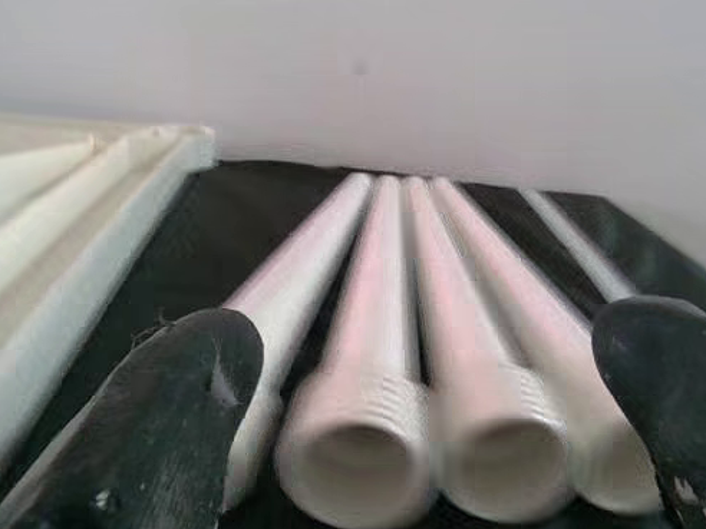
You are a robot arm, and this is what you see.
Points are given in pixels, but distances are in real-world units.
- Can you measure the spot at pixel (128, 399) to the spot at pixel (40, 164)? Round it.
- around 47 cm
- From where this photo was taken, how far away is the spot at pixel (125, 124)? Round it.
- around 58 cm
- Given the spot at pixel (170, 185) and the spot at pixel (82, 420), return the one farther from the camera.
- the spot at pixel (170, 185)
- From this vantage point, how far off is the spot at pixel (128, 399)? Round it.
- around 7 cm
